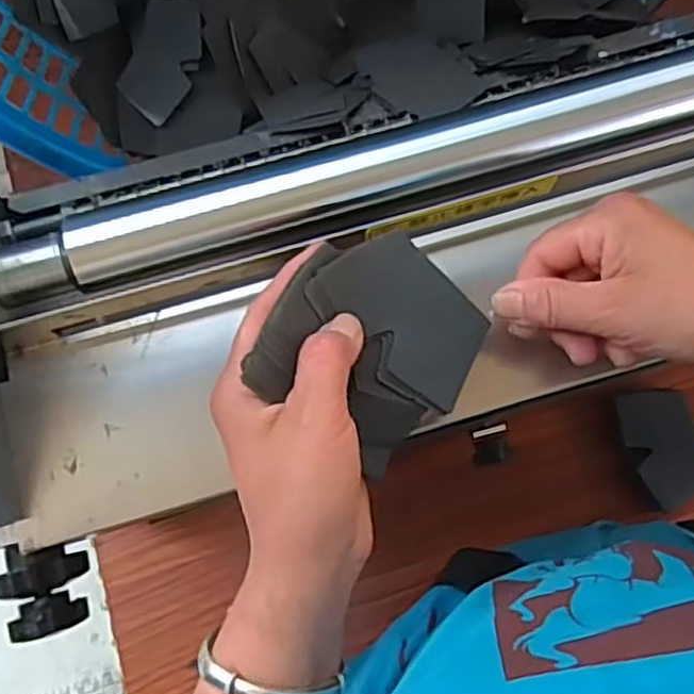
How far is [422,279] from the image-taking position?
14.17 inches

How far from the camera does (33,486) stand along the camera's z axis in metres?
0.40

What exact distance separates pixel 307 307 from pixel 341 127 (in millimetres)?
176

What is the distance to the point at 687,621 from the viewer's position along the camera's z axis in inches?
10.20

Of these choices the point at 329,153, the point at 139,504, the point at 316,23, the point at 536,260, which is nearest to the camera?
the point at 536,260

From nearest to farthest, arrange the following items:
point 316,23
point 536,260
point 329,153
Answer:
1. point 536,260
2. point 329,153
3. point 316,23

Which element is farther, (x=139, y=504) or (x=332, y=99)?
(x=332, y=99)

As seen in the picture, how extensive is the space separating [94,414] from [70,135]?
0.23 metres

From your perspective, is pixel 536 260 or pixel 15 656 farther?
pixel 15 656

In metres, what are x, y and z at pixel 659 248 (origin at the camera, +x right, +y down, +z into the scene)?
(0.129, -0.041, 0.314)

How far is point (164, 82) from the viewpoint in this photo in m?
0.53

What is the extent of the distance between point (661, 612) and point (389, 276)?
17.4cm

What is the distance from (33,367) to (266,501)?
17.0cm

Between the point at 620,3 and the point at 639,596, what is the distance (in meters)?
0.42

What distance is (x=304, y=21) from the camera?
0.55m

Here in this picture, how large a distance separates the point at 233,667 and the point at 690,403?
0.40m

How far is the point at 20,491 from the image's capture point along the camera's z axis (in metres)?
0.40

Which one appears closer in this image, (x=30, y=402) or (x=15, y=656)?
(x=30, y=402)

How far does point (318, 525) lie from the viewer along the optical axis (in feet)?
1.00

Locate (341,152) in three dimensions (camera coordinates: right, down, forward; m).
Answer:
(-0.003, -0.115, 0.453)

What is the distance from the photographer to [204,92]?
0.54 meters

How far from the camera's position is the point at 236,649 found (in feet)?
1.02

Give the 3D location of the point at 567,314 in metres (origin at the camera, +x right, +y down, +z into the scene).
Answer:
(0.097, -0.014, 0.336)
